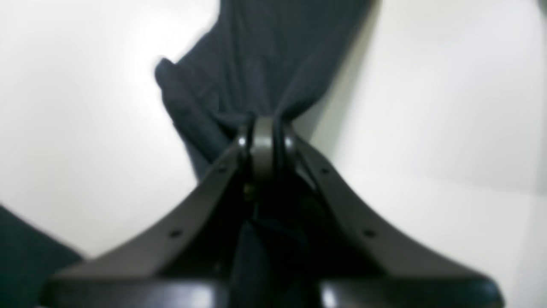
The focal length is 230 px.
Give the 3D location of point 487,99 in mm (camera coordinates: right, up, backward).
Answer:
(201, 52, -219)

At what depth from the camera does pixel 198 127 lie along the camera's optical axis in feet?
0.489

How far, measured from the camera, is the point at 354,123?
18.7 cm

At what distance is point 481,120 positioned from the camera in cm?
21.1

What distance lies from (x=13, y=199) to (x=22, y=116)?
0.052 m

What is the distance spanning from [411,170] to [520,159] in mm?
116

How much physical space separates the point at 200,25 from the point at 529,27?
1.151 feet

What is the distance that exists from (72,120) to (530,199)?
0.365 meters

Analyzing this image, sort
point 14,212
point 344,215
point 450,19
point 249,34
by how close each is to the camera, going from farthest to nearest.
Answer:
point 450,19, point 249,34, point 14,212, point 344,215

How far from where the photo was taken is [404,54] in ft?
0.695

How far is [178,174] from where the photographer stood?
15.5cm

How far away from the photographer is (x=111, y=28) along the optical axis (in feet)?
0.555

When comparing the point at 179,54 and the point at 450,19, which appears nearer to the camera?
the point at 179,54

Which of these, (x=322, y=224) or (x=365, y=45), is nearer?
(x=322, y=224)

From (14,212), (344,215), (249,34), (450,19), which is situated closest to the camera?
(344,215)

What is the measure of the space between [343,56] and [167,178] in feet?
0.537

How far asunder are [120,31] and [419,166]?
252 millimetres

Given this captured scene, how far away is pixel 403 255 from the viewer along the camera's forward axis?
4.8 centimetres

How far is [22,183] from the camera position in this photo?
13.8 cm

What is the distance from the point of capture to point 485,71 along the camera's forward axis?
0.226m

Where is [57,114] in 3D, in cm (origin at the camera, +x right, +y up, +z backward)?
(-14.1, 2.6, -15.1)

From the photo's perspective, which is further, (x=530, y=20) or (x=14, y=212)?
(x=530, y=20)

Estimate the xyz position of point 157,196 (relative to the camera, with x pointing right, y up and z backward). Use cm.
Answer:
(-7.5, -2.7, -15.0)
